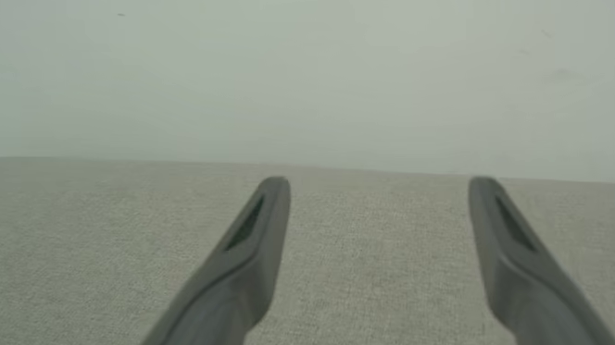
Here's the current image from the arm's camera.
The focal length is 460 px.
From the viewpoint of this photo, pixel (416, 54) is 61.6 cm away.
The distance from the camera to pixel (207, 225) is 41.7 cm.
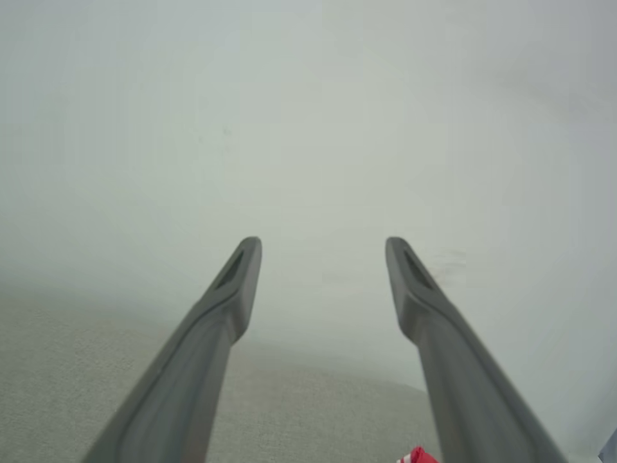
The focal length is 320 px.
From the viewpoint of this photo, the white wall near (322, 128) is 52.7 cm away.
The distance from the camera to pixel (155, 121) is 54.2 cm.
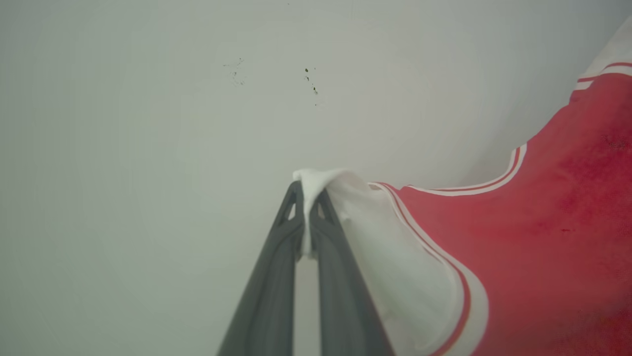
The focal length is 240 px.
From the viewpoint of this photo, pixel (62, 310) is 31.9 cm away.
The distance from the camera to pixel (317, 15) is 33.8 cm.
